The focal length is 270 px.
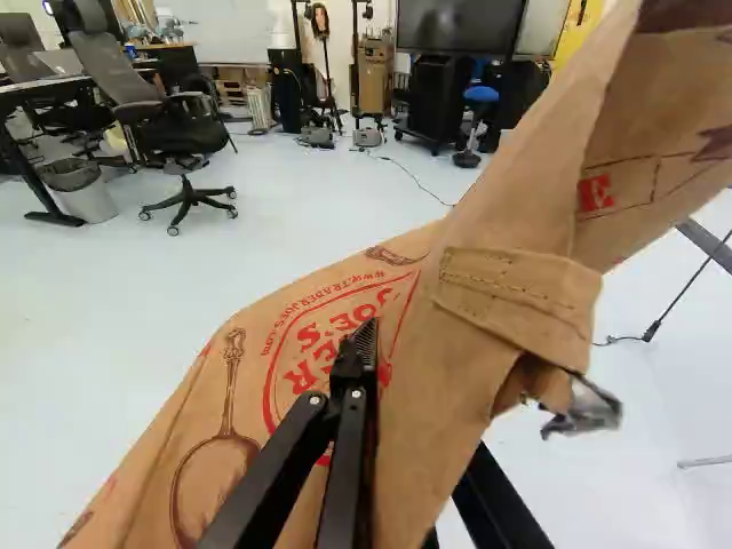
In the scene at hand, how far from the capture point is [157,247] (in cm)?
179.0

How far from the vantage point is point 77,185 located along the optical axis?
180.6 centimetres

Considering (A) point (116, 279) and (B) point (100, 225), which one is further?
(B) point (100, 225)

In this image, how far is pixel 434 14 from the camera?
2874 millimetres

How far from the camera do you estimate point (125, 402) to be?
1.01m

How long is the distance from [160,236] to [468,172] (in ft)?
9.43

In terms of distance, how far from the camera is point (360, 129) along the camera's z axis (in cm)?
364.9

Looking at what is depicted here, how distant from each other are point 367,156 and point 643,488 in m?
3.53

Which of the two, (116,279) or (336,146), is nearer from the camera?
(116,279)

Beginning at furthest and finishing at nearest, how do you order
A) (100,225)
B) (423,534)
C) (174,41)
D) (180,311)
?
(174,41) → (100,225) → (180,311) → (423,534)

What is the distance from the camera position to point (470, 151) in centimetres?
313.2

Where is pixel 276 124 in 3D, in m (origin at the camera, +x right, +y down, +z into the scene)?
(-1.651, -2.673, 4.432)

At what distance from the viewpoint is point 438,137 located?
10.910 ft

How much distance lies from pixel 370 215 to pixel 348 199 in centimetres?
35.4

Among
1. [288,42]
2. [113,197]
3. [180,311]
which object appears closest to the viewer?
[180,311]

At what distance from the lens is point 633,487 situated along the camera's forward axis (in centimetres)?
83.0

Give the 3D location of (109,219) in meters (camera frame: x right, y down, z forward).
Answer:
(-2.091, -0.531, 2.078)

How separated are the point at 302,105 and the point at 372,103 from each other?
1203 mm

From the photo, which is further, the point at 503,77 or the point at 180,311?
the point at 503,77

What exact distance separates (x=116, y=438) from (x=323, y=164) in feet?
9.62

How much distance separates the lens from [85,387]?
1.05m

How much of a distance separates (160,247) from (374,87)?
161.56 inches

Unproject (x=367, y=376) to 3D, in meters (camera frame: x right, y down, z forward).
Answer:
(-0.005, 0.046, 0.139)
